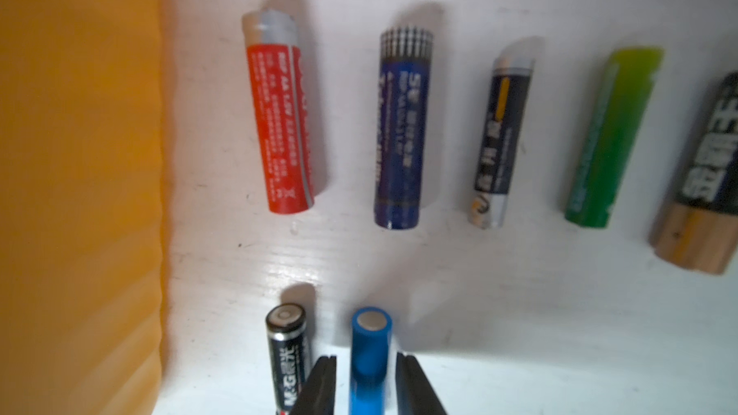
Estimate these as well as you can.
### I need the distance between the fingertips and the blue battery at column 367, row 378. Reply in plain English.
That's about 5 mm.

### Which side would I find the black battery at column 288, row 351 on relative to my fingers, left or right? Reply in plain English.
Left, I think.

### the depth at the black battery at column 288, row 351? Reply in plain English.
It's about 91 mm away.

